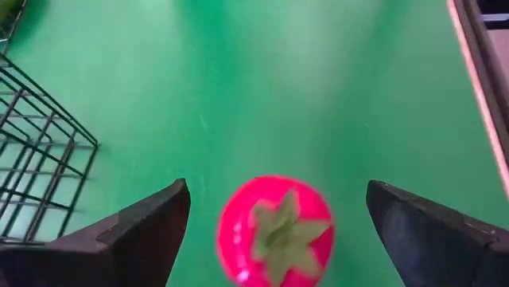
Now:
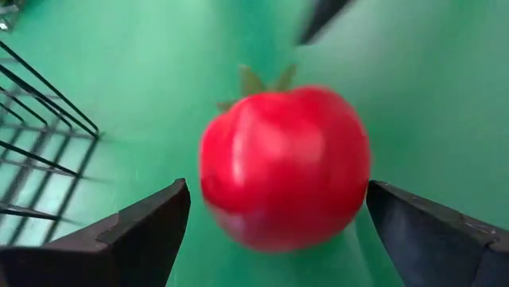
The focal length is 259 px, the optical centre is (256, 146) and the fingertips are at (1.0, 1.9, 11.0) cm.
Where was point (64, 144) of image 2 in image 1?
[69, 154]
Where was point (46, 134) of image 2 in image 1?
[52, 147]
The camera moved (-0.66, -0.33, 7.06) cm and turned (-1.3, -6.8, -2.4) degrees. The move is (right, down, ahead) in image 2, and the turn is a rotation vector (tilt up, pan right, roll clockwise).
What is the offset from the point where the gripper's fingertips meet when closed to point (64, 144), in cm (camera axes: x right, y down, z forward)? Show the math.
Same point in image 1: (69, 154)
Lens distortion: small
With the camera's turn undone = (69, 154) rotated by (1.3, 6.8, 2.4) degrees = (112, 141)
Parallax in x = 112 - 64 = 48 px
Pixels from centre = 112 - 256 = -144 px
Depth = (focal length * move right - pixels from centre * move ahead) / parallax = (259 * (-0.66) - (-144) * 7.06) / 48 = (-170.94 - (-1016.64)) / 48 = 845.7 / 48 = 17.6 cm
Right of the camera ~ -13.2 cm
Down from the camera ~ -0.1 cm
Offset = (right, down, depth) - fingertips = (-13.2, -0.1, 17.6) - (1.0, 1.9, 11.0) = (-14.2, -2.0, 6.6) cm
Would the fingertips close on that exact spot? no
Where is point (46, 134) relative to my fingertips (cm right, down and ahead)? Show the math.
Same point in image 1: (52, 147)
Lens distortion: small
With the camera's turn undone = (52, 147) rotated by (1.3, 6.8, 2.4) degrees = (98, 134)
Parallax in x = 98 - 46 = 52 px
Pixels from centre = 98 - 256 = -158 px
Depth = (focal length * move right - pixels from centre * move ahead) / parallax = (259 * (-0.66) - (-158) * 7.06) / 52 = (-170.94 - (-1115.48)) / 52 = 944.54 / 52 = 18.2 cm
Right of the camera ~ -15.0 cm
Down from the camera ~ -0.9 cm
Offset = (right, down, depth) - fingertips = (-15.0, -0.9, 18.2) - (1.0, 1.9, 11.0) = (-16.0, -2.8, 7.2) cm
Would the fingertips close on that exact spot? no
